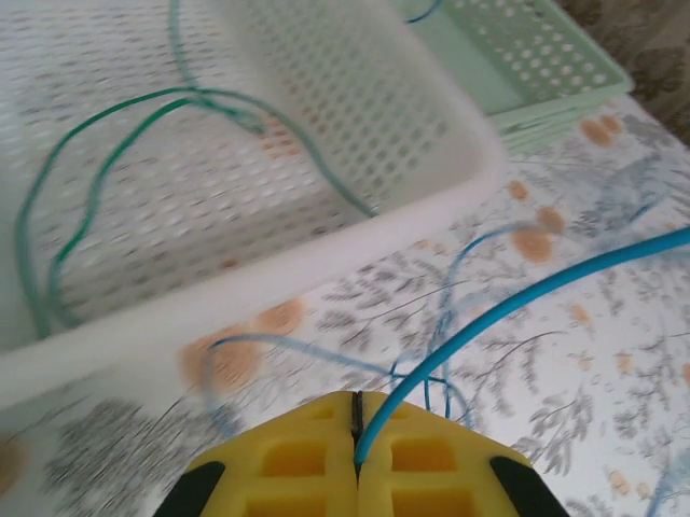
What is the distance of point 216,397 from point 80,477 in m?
0.065

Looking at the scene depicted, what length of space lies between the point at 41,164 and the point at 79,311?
0.327ft

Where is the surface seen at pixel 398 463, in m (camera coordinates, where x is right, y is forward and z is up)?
(0.009, 0.072, -0.035)

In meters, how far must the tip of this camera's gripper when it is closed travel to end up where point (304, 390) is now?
0.146

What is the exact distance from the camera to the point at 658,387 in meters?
0.312

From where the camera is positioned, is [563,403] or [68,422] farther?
[563,403]

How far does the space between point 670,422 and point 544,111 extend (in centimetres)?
24.1

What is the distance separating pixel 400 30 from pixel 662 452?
0.326 metres

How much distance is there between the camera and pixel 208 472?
2.43 inches

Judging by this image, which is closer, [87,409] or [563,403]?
[87,409]

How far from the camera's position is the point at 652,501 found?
0.264m

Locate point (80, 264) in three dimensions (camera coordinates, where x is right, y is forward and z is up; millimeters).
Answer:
(-143, 222, -3)

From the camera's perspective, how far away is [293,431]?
0.073 metres

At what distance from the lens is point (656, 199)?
0.439m

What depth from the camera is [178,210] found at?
256mm

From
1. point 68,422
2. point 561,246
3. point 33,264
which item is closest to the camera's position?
point 68,422

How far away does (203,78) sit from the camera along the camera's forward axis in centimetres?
31.8

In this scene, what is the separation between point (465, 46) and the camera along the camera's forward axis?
0.466 meters

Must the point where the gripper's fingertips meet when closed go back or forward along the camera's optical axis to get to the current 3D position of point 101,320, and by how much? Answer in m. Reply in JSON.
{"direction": "forward", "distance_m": 0.028}

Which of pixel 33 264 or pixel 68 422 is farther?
pixel 33 264

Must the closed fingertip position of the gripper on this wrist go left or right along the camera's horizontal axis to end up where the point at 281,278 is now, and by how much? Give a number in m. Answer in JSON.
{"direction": "left", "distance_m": 0.025}

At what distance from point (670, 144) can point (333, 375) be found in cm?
52.8

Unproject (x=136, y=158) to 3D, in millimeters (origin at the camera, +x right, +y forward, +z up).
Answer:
(-135, 265, 64)

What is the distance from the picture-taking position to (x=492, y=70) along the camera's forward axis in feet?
1.498

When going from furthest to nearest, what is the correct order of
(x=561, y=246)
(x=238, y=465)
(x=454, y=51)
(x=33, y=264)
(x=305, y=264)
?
(x=454, y=51), (x=561, y=246), (x=33, y=264), (x=305, y=264), (x=238, y=465)

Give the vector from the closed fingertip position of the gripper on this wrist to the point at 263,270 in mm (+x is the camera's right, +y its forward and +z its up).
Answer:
(-31, 50, 30)

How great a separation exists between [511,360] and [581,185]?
223 mm
